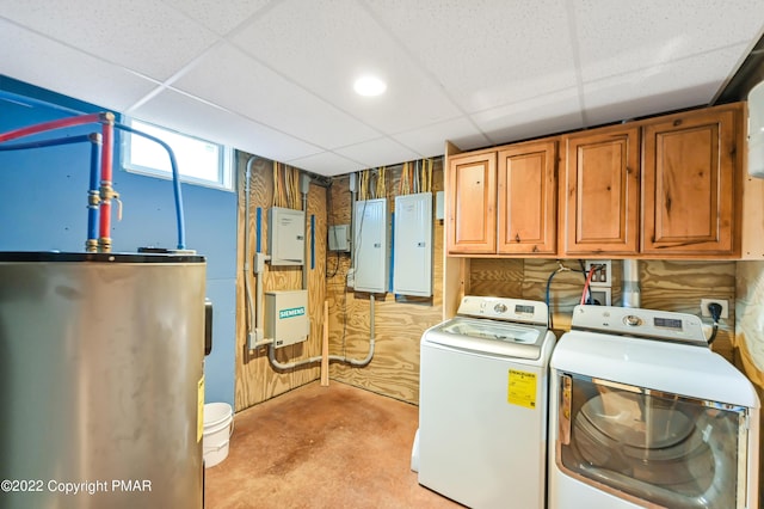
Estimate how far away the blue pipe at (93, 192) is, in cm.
102.7
